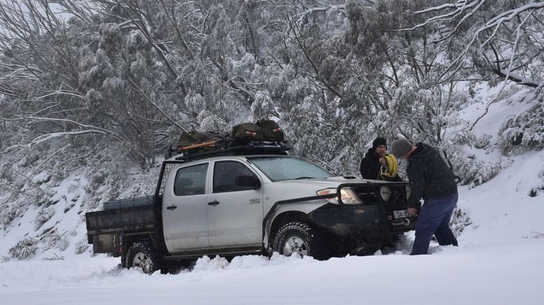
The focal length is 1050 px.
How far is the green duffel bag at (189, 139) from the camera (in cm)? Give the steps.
Endpoints: (177, 145), (199, 140)
Physical size ≈ 31.5 cm
Size in pixels = √((199 - 177)² + (145 - 140)²) = 23 px
Depth = focal length · physical size / size in pixels = 1050 · 31.5 / 23 = 1438.0 cm
